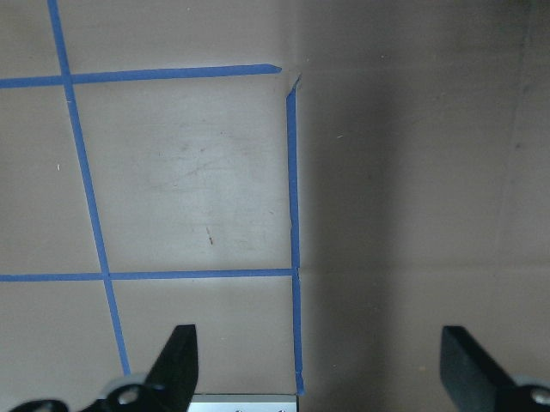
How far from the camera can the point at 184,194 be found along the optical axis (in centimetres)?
46.7

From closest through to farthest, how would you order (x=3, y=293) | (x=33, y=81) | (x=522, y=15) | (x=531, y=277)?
(x=522, y=15)
(x=33, y=81)
(x=531, y=277)
(x=3, y=293)

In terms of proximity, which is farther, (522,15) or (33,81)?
(33,81)

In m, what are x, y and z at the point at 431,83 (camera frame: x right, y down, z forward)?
(0.156, -0.127, 0.418)

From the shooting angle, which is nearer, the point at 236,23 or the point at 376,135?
the point at 236,23

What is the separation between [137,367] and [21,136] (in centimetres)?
33.3

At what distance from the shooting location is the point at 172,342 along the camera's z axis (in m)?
0.120

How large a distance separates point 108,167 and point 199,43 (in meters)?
0.174

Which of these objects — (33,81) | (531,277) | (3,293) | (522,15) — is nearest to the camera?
(522,15)

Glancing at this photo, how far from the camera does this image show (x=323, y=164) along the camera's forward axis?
45.0cm

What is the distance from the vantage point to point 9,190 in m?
0.472

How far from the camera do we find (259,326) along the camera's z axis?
52.3 cm

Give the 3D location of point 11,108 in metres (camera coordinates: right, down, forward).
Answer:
(-0.297, -0.106, 0.439)

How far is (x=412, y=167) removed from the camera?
44.8 centimetres

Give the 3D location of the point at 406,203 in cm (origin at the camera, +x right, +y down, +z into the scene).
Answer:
(14.3, -0.2, 46.2)

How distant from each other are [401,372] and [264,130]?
372 mm

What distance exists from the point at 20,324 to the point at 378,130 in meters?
0.526

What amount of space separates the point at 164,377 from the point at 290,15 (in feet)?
1.248

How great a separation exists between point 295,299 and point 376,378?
0.165 metres

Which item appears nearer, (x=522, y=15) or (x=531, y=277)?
(x=522, y=15)

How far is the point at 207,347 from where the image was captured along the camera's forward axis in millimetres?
537

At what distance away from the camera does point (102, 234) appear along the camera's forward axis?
19.19 inches

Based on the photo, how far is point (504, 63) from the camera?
409 mm
